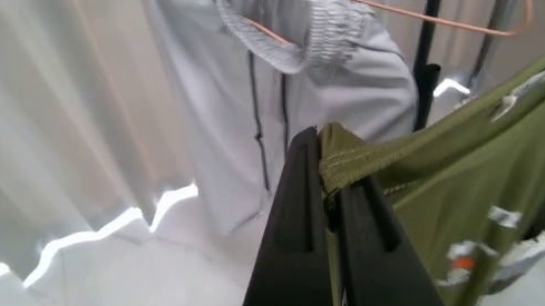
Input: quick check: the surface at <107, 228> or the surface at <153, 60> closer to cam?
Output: the surface at <153, 60>
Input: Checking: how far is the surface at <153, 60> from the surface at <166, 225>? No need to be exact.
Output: about 0.6 meters
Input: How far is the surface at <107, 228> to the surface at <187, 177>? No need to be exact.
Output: about 0.3 meters
